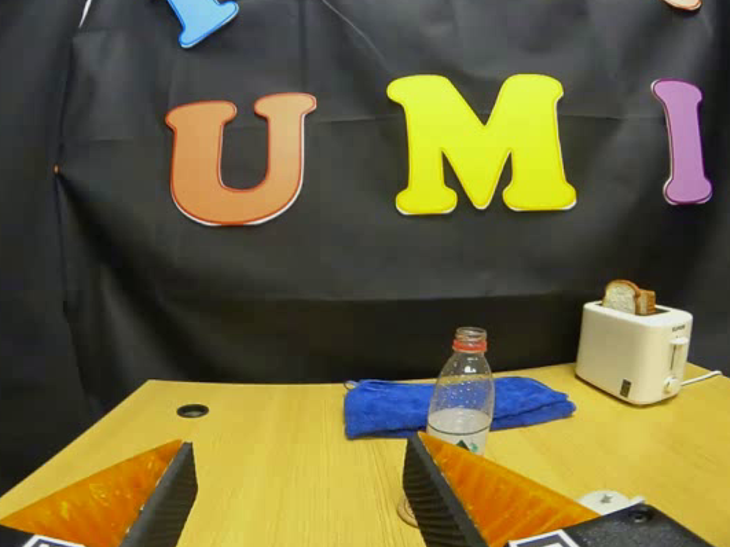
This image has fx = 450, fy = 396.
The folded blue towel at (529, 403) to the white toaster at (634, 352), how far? 19.0 centimeters
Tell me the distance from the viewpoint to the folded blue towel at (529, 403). 57.3 centimeters
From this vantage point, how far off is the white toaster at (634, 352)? 56.7 centimeters
